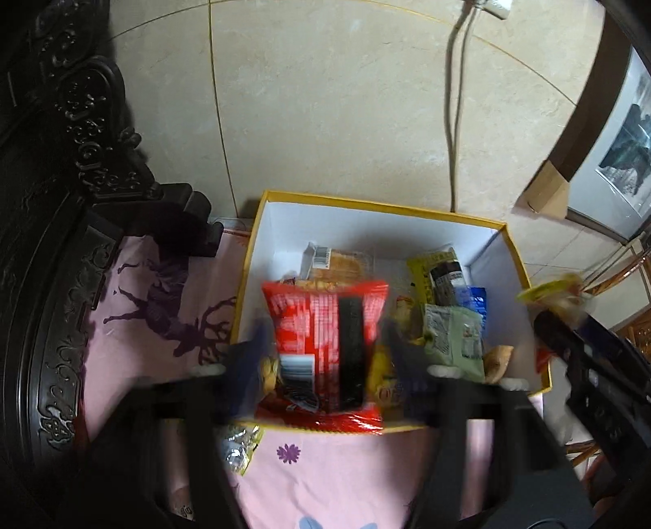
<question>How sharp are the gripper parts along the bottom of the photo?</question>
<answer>The dark gripper parts at the bottom look blurry.</answer>
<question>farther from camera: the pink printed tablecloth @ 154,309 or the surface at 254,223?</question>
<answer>the pink printed tablecloth @ 154,309</answer>
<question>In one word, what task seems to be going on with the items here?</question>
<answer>Packing</answer>
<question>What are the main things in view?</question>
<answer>Box, snack packets, pink cloth, carved black furniture, cable, tiled floor, gripper</answer>
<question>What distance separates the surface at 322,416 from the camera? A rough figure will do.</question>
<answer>0.09 m</answer>
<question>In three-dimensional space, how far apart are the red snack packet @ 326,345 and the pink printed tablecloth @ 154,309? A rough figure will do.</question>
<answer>0.30 m</answer>
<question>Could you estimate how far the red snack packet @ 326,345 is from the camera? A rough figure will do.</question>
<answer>0.10 m</answer>
